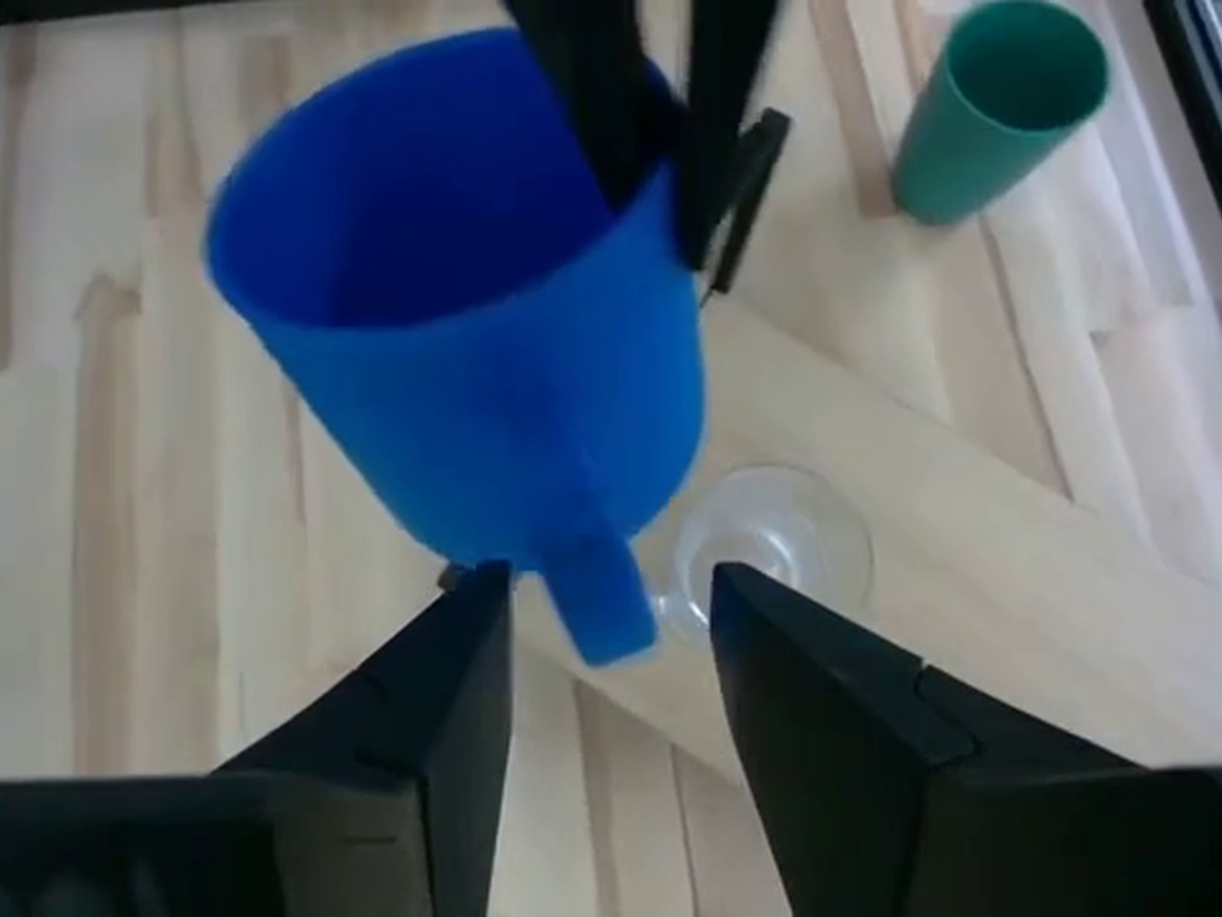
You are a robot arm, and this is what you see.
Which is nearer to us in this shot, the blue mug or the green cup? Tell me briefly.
It looks like the blue mug is nearer.
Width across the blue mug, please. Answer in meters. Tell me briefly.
Close to 0.067 m.
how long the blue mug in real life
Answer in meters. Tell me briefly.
It's 0.107 m long.
